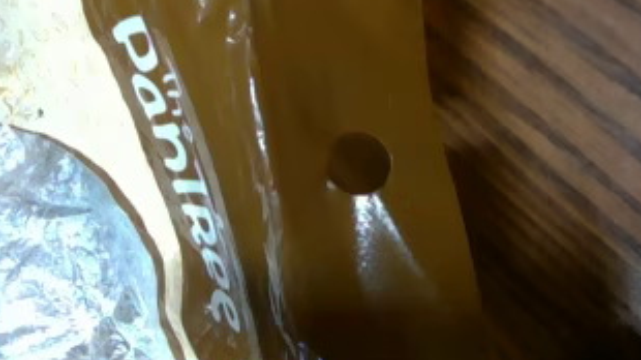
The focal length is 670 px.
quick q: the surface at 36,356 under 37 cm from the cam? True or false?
True.
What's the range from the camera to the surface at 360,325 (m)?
0.100 m.
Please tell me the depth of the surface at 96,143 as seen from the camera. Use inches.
5.1 in.
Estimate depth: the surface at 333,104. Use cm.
9.6 cm.
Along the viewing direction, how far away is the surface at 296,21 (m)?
0.093 m.
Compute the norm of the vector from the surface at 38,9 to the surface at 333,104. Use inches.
2.8 in.
